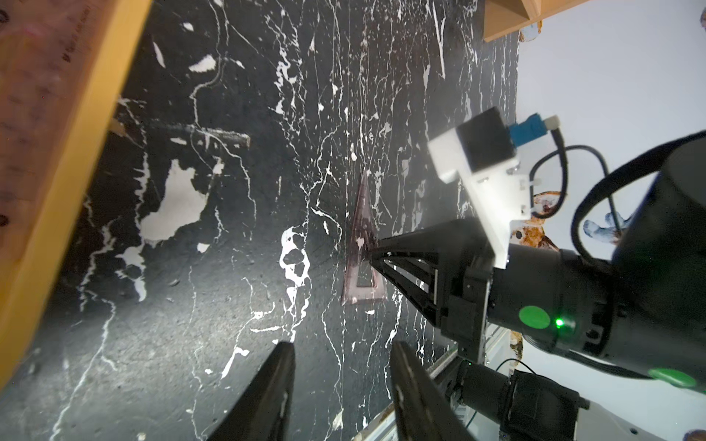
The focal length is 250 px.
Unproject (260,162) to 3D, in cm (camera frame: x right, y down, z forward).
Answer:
(-5.5, -3.2, 16.0)

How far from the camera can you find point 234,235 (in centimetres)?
15.2

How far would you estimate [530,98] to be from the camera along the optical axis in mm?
554

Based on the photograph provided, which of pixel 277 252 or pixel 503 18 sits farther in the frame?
pixel 503 18

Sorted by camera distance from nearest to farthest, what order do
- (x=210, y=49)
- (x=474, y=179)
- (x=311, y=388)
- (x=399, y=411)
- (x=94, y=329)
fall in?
(x=399, y=411) → (x=94, y=329) → (x=210, y=49) → (x=474, y=179) → (x=311, y=388)

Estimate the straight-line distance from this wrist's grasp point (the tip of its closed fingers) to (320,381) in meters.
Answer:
0.137

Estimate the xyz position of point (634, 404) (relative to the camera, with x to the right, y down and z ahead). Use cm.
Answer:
(55.8, 34.0, 47.3)

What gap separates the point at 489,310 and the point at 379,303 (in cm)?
10.3

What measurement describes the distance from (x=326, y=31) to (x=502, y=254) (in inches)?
7.88

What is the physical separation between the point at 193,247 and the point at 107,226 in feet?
0.121

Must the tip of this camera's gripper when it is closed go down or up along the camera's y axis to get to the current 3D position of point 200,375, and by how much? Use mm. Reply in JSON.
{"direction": "down", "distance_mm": 37}

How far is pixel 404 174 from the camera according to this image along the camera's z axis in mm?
271

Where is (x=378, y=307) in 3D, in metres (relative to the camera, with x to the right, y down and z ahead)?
(0.034, 0.088, 0.252)

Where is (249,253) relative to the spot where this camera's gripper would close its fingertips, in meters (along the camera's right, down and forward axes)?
(-0.061, -0.028, 0.064)

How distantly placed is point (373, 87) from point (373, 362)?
0.833 feet

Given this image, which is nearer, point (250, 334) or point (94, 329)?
point (94, 329)

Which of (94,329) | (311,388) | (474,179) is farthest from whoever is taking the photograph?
(311,388)

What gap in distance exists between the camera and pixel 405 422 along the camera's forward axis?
74 millimetres

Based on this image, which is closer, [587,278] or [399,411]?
[399,411]

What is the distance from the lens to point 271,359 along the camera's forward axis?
8.3 cm

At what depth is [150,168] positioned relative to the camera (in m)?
0.122

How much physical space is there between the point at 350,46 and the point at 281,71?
0.074 m

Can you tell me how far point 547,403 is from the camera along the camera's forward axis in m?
0.319

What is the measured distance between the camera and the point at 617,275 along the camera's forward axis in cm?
13.5

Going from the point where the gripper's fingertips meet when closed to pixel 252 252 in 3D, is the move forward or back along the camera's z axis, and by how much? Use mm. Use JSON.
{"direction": "forward", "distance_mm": 65}

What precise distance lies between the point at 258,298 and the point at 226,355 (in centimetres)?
3.5

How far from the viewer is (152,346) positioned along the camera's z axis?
0.128 meters
